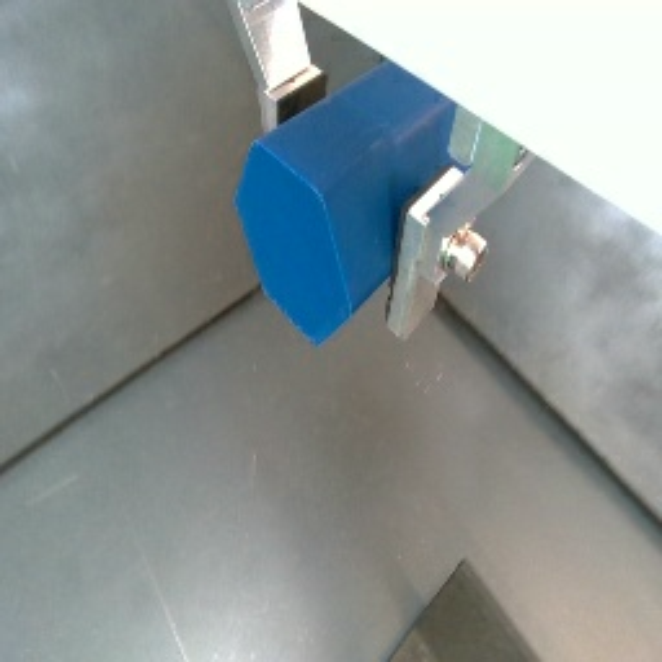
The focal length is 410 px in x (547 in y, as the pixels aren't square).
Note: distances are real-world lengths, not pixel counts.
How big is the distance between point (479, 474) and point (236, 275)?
0.667 ft

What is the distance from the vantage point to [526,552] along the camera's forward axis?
24.1 centimetres

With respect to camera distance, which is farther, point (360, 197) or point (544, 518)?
point (544, 518)

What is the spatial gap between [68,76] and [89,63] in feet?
0.05

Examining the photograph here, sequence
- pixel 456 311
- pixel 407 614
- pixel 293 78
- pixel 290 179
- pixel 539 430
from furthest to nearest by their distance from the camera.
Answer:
pixel 456 311 > pixel 539 430 > pixel 407 614 > pixel 293 78 > pixel 290 179

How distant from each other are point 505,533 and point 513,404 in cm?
7.3

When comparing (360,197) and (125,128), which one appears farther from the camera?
(125,128)

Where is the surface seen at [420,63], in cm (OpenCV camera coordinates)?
(1.9, -4.0, 7.9)

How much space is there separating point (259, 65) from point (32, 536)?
24.0cm

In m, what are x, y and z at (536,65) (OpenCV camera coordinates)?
(0.034, -0.032, 0.064)

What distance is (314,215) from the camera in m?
0.11

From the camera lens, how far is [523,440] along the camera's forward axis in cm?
27.5

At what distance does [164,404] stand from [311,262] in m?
0.20

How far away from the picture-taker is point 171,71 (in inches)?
10.93

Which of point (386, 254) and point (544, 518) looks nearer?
point (386, 254)

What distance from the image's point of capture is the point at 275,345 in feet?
1.00

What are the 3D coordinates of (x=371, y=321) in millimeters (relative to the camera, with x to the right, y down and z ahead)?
(37, -7, 317)

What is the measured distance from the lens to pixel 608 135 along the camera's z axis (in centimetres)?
6.1

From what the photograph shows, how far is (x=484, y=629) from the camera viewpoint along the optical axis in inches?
7.65

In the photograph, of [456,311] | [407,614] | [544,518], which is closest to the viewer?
[407,614]

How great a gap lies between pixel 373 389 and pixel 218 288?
12.9 cm

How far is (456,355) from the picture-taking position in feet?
1.00

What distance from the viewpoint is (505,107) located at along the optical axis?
0.07 meters
